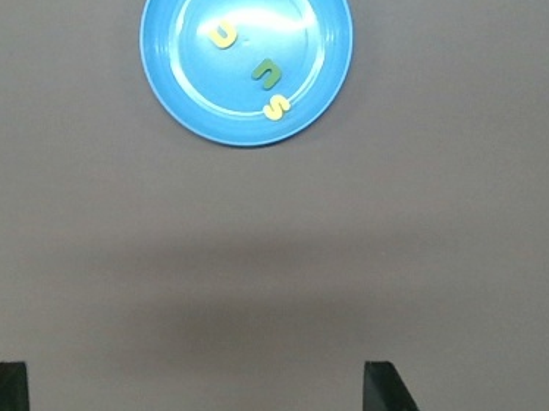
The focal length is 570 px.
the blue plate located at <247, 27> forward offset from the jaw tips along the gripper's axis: 39.4 centimeters
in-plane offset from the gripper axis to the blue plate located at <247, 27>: 2.3 centimeters right; 15.4 centimeters up
